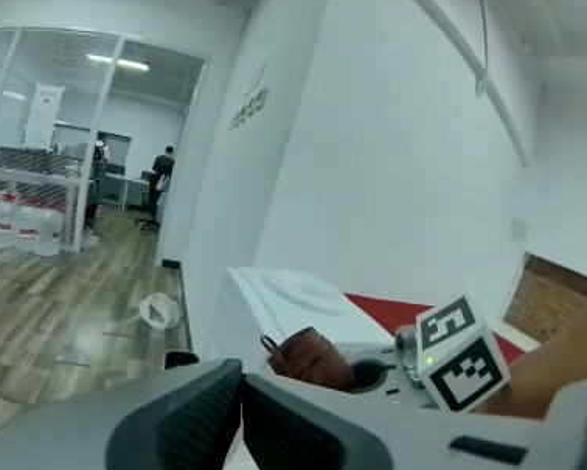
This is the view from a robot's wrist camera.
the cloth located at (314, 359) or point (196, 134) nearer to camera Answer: That's the cloth located at (314, 359).
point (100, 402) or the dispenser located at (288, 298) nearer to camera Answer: That's point (100, 402).
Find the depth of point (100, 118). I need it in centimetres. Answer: Approximately 175.7cm.
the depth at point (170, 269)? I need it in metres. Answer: Point (170, 269) sits about 2.389m away.
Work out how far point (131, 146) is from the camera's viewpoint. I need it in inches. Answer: About 146.3in.
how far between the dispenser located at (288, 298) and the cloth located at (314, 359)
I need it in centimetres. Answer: Around 18.5cm.
